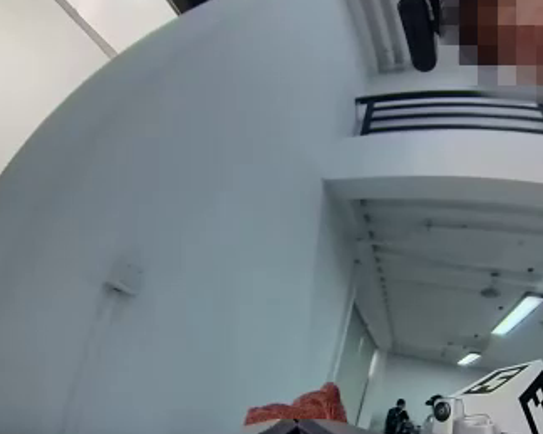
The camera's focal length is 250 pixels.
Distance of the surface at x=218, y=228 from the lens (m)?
~0.884 m
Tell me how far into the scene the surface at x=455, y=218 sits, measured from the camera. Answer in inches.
~64.4 in
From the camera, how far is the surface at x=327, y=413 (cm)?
~12.9 cm
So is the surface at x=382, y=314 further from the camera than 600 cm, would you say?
no
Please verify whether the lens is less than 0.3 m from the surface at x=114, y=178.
no
